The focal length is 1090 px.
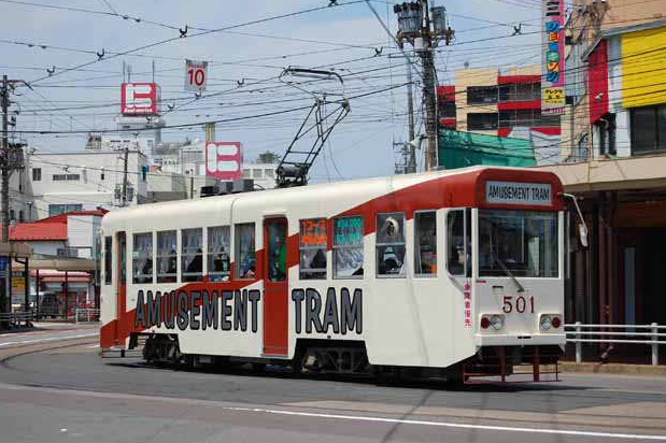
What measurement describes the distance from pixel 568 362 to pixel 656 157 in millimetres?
4607

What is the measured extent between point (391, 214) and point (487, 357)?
2.71 metres

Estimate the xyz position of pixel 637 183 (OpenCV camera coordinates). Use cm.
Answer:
(610, -77, 2181)

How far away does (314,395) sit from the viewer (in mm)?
15878

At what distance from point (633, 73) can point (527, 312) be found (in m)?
16.0

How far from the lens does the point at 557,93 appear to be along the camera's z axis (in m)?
38.8

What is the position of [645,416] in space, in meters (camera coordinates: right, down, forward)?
(3.68, 2.30, 12.82)

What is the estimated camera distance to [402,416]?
12.8 m

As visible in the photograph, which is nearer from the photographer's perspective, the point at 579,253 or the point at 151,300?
the point at 151,300

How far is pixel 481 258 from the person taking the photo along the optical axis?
16121 mm

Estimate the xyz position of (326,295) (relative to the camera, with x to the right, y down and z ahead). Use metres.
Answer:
(-0.11, 1.23, 18.12)

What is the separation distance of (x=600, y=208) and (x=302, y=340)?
8.02m

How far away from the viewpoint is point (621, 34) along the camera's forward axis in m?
31.0

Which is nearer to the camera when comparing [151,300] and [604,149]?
[151,300]

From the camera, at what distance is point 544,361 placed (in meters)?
16.6

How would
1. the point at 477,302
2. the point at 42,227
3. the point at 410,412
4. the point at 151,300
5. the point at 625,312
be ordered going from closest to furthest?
the point at 410,412, the point at 477,302, the point at 151,300, the point at 625,312, the point at 42,227

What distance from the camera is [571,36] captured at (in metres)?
40.8

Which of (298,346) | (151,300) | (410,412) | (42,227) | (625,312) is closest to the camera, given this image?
(410,412)

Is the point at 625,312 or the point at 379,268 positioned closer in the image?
the point at 379,268

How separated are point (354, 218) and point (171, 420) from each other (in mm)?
6030

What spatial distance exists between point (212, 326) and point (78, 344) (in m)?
15.7

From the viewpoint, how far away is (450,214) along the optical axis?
16.2 m

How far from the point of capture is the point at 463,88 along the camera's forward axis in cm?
7894
